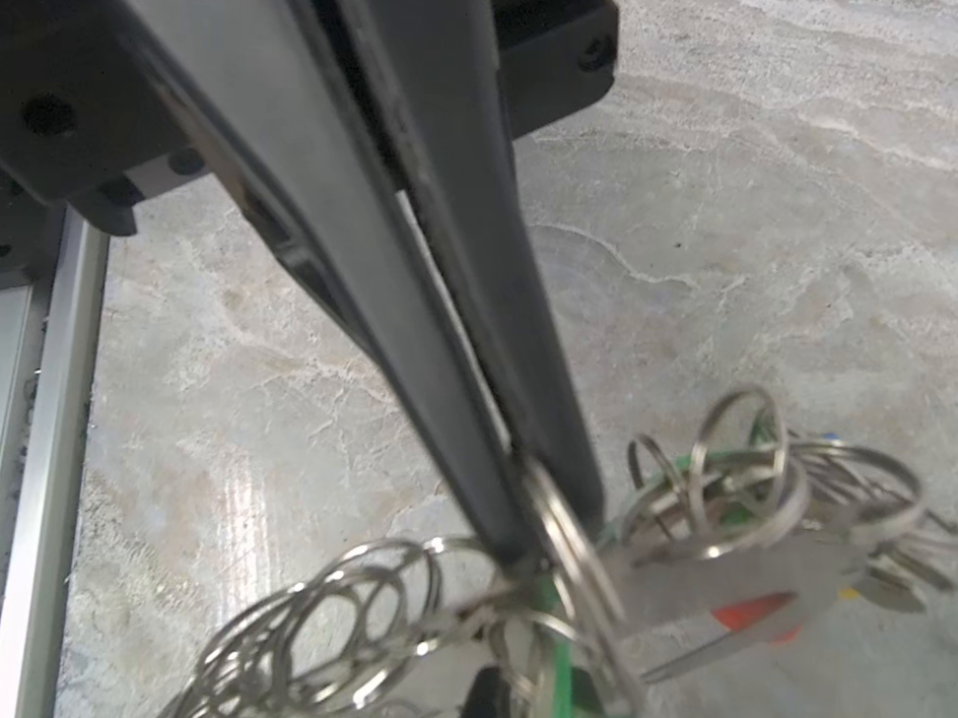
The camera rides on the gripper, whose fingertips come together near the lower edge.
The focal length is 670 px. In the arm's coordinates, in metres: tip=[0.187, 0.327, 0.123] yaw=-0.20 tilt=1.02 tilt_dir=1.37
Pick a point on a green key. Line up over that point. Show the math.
Green key: at (563, 708)
Where the gripper would land: (523, 704)
Error right in the picture: about 0.005 m
Error up in the picture: about -0.001 m
Picture right, in the arm's axes = (cos(yaw), sin(yaw)) = (cos(-0.20), sin(-0.20)) = (0.980, -0.199)
Picture up, in the arm's axes = (-sin(yaw), cos(yaw)) = (0.199, 0.980)
Move = error right * picture right + error up * picture up = 0.005 * (0.980, -0.199) + (-0.001) * (0.199, 0.980) = (0.005, -0.002) m
Goal = tip + move = (0.187, 0.327) + (0.005, -0.002) = (0.192, 0.325) m
Distance to move = sqrt(0.005^2 + (-0.002)^2) = 0.005 m
Already lined up (within 0.02 m)? 0.005 < 0.02, so yes
